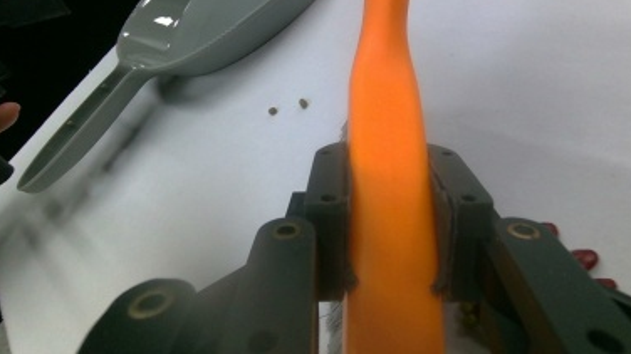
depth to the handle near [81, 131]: 236 millimeters
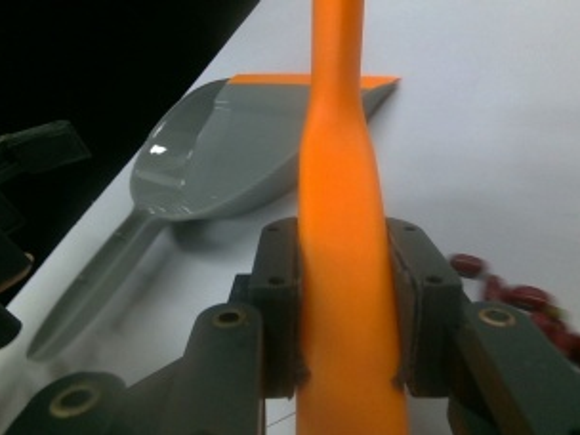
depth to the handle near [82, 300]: 235 millimeters
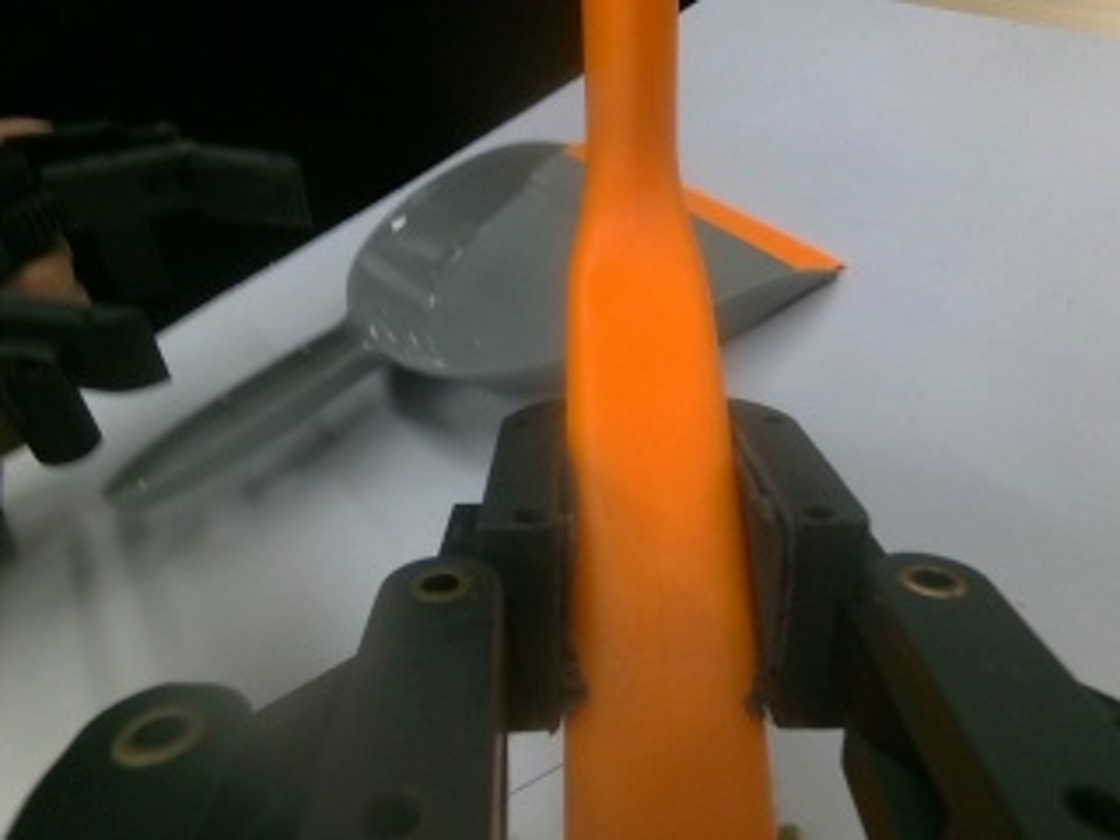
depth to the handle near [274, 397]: 265 millimeters
